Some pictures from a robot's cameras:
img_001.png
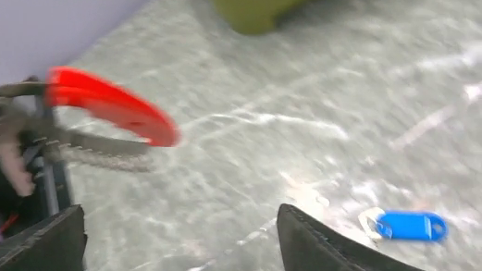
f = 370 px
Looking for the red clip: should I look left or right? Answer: Left.
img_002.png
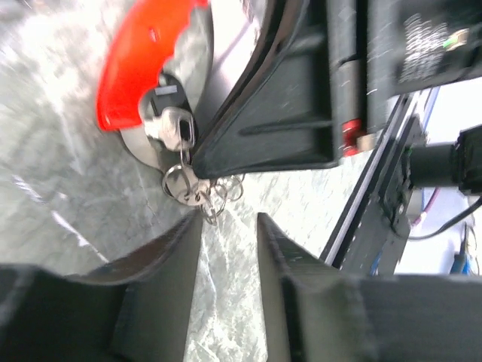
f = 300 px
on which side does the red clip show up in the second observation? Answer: Left.
